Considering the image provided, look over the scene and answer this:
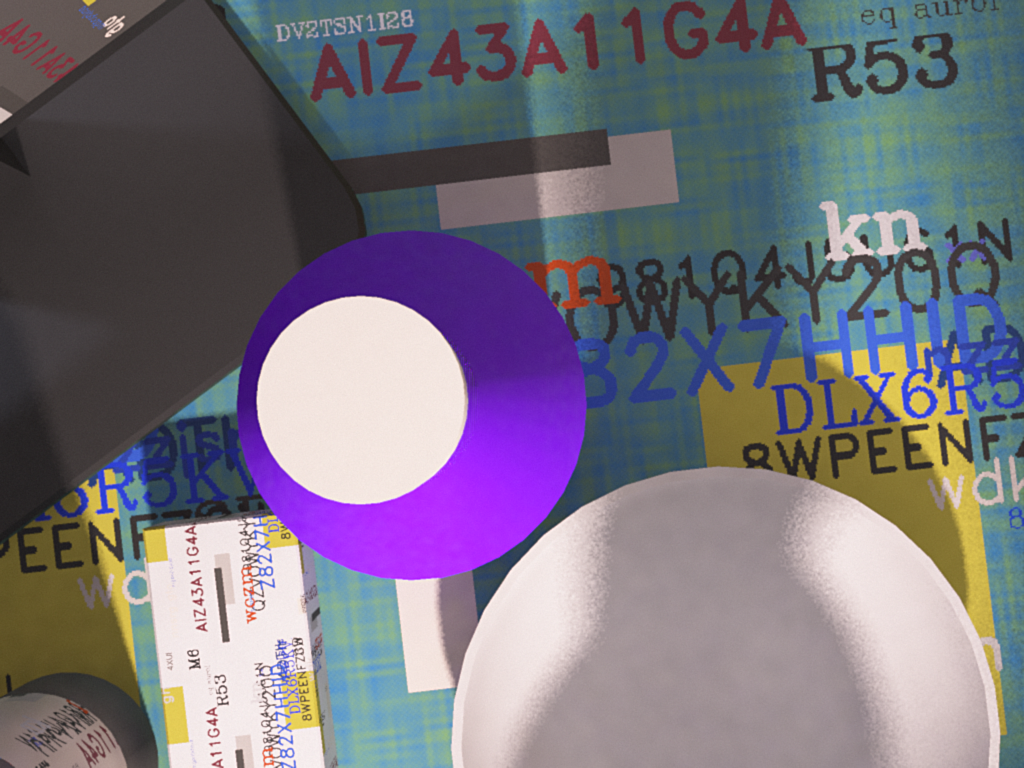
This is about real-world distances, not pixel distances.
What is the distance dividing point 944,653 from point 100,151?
31.7 cm

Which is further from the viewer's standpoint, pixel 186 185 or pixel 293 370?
pixel 186 185

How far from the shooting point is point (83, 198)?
1.708 ft

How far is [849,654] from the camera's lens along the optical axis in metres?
0.521

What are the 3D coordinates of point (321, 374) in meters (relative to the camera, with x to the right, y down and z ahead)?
(-0.028, -0.001, 0.228)

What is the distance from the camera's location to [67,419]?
51.9cm

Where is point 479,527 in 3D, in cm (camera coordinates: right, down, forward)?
(-0.7, 2.9, 32.3)

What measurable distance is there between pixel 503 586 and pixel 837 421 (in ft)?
0.426

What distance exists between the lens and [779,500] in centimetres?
50.0

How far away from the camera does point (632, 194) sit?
0.531 metres

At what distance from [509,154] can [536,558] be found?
0.138m

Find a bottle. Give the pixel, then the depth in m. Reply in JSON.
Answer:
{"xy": [405, 404], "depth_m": 0.228}

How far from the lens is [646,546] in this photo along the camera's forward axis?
1.689 ft

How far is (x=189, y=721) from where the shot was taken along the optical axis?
19.43 inches

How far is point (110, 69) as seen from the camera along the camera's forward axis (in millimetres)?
522

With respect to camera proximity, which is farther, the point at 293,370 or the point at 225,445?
the point at 225,445

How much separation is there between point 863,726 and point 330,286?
28.3 cm

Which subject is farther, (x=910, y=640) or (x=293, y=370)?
(x=910, y=640)
